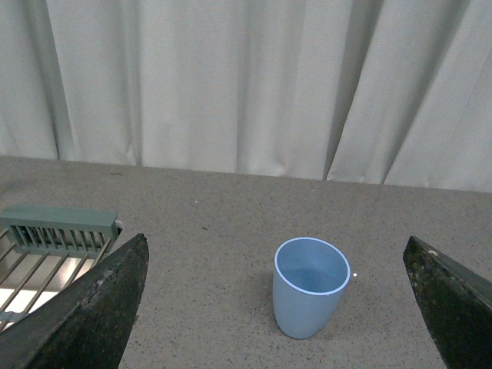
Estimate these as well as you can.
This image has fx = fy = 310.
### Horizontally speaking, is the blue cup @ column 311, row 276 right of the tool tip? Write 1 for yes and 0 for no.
1

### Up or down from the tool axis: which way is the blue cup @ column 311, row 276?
Down.

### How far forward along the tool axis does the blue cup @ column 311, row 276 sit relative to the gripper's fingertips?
19.6 cm.

